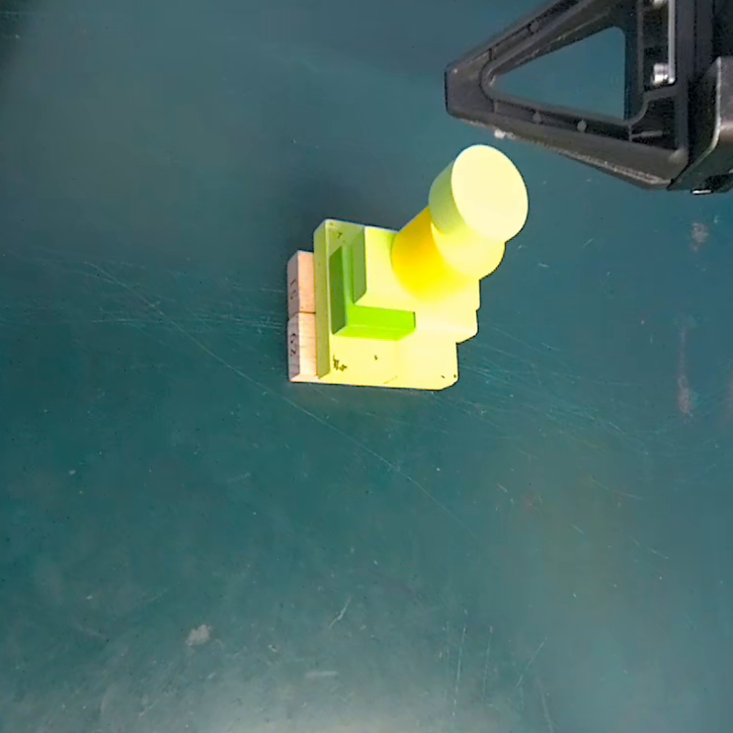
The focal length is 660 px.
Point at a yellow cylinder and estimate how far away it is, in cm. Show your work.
Pixel: (447, 252)
Edge pixels: (415, 296), (509, 160)
Span in the image = √((509 - 415)² + (296 - 160)²) = 165 px
True span ≈ 5.6 cm
Distance from the camera = focal length × true span / span in the image = 660 × 5.6 / 165 = 22.4 cm
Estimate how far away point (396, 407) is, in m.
0.30
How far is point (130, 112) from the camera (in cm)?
26.7
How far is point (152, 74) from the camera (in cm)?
27.3
